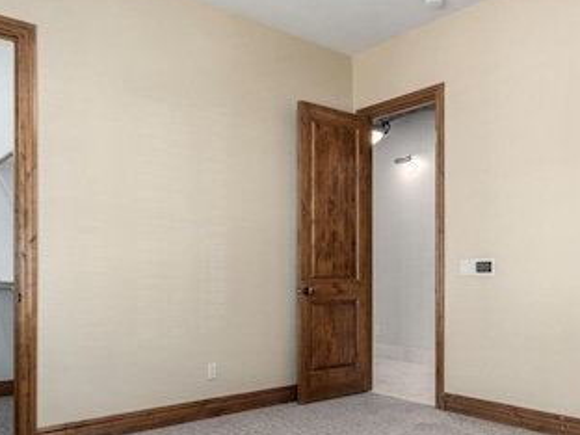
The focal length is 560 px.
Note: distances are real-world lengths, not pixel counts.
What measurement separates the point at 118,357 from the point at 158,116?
63.2 inches

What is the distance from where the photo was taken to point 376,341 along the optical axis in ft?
22.6

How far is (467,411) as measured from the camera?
12.6ft

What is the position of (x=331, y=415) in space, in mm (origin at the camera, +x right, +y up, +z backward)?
(304, -1435, -3885)

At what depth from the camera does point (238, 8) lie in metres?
4.23

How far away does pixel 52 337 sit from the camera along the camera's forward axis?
3231 millimetres

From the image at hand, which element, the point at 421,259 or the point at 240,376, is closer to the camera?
the point at 240,376

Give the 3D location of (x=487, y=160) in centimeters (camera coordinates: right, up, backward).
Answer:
(139, 38, -395)

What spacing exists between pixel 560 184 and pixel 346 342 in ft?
6.74

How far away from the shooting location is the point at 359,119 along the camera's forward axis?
4.88m

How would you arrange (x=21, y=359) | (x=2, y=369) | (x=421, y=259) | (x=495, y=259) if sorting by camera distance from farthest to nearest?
1. (x=421, y=259)
2. (x=2, y=369)
3. (x=495, y=259)
4. (x=21, y=359)

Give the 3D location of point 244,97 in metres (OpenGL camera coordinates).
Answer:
(-0.34, 0.87, -4.31)

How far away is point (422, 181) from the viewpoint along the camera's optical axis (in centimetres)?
655

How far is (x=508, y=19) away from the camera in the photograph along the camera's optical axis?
391cm

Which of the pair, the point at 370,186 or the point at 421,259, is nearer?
the point at 370,186

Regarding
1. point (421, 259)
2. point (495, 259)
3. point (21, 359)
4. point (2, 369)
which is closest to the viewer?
point (21, 359)

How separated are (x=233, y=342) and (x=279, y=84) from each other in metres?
2.05

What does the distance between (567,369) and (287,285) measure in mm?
2078

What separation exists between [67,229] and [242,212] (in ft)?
4.23

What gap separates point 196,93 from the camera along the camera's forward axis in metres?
4.04

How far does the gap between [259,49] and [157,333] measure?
228cm

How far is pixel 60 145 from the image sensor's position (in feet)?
11.1
